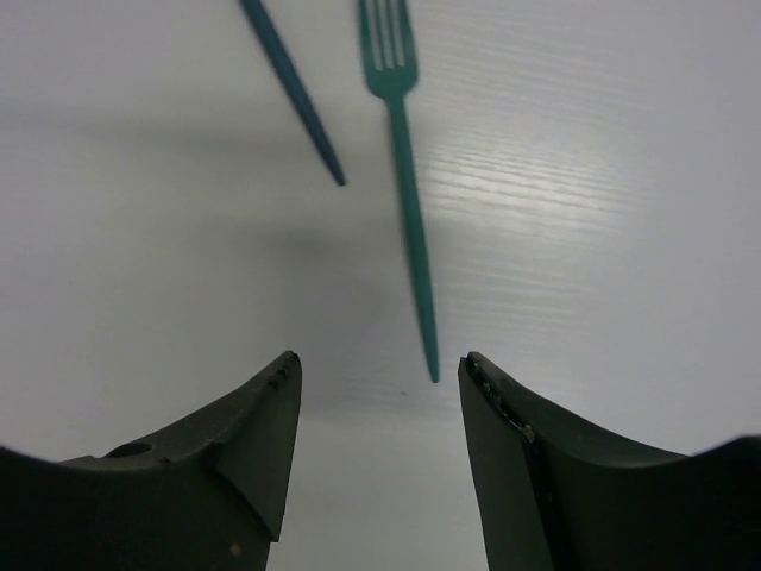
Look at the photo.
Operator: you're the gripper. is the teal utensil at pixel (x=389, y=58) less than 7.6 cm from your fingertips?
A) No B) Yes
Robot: A
